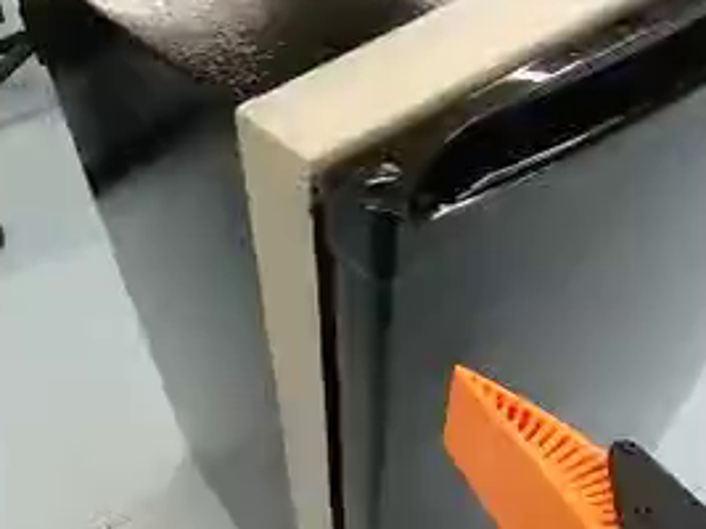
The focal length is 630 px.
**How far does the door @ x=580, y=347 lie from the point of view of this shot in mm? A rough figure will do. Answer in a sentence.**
The distance between the camera and the door @ x=580, y=347 comes out to 404mm.

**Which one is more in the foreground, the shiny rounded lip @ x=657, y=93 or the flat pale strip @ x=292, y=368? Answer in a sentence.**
Comparing the shiny rounded lip @ x=657, y=93 and the flat pale strip @ x=292, y=368, the smaller distance from the camera belongs to the shiny rounded lip.

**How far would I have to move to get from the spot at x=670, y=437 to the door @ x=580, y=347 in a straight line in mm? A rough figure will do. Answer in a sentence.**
The spot at x=670, y=437 and the door @ x=580, y=347 sit about 739mm from each other.

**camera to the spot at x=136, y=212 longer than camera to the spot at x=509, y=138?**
yes

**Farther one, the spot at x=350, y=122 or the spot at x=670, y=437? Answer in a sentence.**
Of the two, the spot at x=350, y=122 and the spot at x=670, y=437, the farther is the spot at x=670, y=437.

